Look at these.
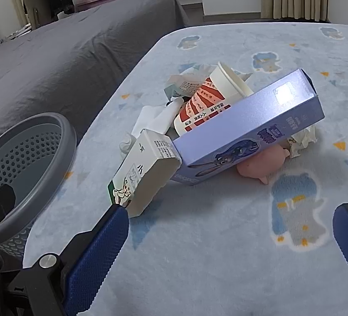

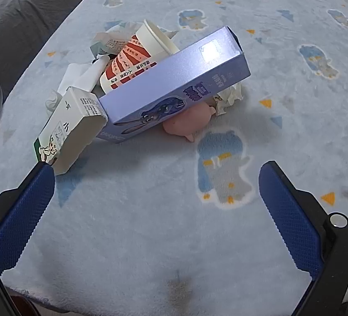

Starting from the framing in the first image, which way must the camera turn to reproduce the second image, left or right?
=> Right.
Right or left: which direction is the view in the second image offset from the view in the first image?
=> Right.
